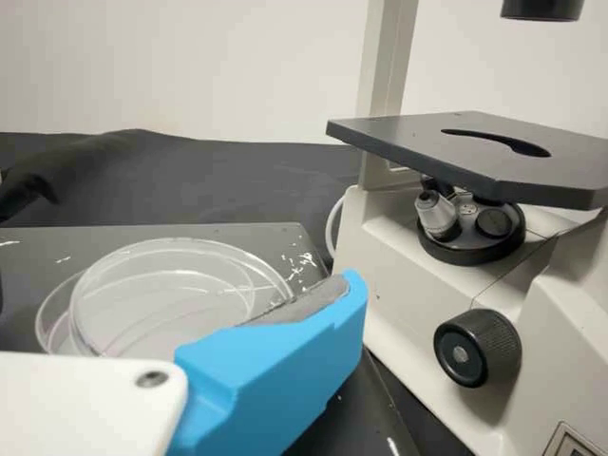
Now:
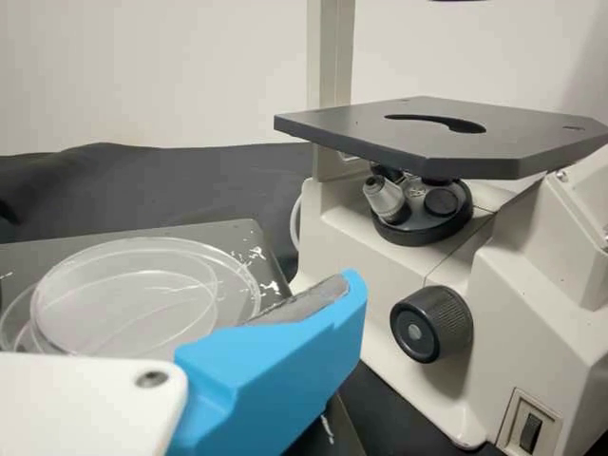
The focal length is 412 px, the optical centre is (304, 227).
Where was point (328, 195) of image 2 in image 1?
[372, 204]
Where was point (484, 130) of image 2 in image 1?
[549, 155]
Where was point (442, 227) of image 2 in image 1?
[493, 249]
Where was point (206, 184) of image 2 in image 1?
[240, 180]
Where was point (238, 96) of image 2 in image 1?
[276, 94]
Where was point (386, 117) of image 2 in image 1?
[443, 131]
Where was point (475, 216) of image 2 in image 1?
[527, 240]
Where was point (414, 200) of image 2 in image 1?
[465, 219]
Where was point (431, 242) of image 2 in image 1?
[481, 263]
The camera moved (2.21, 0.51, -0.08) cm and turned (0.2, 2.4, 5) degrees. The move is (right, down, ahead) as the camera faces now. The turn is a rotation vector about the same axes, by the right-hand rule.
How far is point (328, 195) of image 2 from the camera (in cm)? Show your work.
In image 1: (372, 204)
Lens distortion: small
Without the rotation = (372, 204) rotated by (-0.2, -2.4, -5) degrees = (352, 201)
Parallax in x = 352 - 328 = 24 px
Pixels from centre = 352 - 304 = 48 px
Depth = (focal length * move right - pixels from centre * move ahead) / parallax = (412 * 2.21 - 48 * (-0.08)) / 24 = (910.52 - (-3.84)) / 24 = 914.36 / 24 = 38.1 cm
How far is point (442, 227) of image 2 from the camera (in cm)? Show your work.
In image 1: (493, 249)
Lens distortion: small
Without the rotation = (493, 249) rotated by (-0.2, -2.4, -5) degrees = (474, 235)
Parallax in x = 474 - 442 = 32 px
Pixels from centre = 474 - 304 = 170 px
Depth = (focal length * move right - pixels from centre * move ahead) / parallax = (412 * 2.21 - 170 * (-0.08)) / 32 = (910.52 - (-13.6)) / 32 = 924.12 / 32 = 28.9 cm
